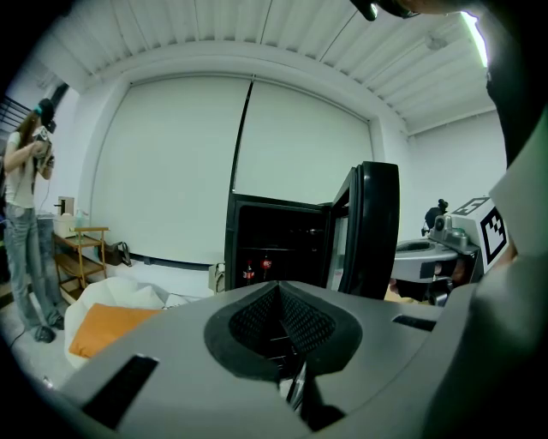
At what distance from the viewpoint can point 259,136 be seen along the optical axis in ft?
3.803

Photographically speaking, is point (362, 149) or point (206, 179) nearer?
point (206, 179)

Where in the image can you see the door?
(371, 231)

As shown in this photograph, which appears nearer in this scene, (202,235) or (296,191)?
(202,235)

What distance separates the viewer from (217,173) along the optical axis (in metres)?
1.063

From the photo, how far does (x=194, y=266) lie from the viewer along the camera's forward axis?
3.489ft

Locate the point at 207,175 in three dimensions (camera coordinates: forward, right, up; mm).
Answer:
(1041, -593, 386)

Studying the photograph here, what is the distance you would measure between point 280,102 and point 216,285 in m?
1.923

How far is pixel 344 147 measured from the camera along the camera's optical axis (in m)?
1.364

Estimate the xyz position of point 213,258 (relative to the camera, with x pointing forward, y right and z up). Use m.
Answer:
(1.094, -0.558, -0.364)

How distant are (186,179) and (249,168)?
0.587m

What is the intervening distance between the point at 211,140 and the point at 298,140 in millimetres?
876

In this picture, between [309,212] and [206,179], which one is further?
[206,179]

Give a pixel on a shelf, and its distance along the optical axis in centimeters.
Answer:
[255,270], 65.5 centimeters

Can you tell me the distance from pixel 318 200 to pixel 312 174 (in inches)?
10.96

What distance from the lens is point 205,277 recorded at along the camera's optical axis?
102.7 cm

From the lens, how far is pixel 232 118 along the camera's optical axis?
105.8cm

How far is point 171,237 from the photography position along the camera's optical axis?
3.206 ft

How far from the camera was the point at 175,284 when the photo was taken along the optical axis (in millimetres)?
885
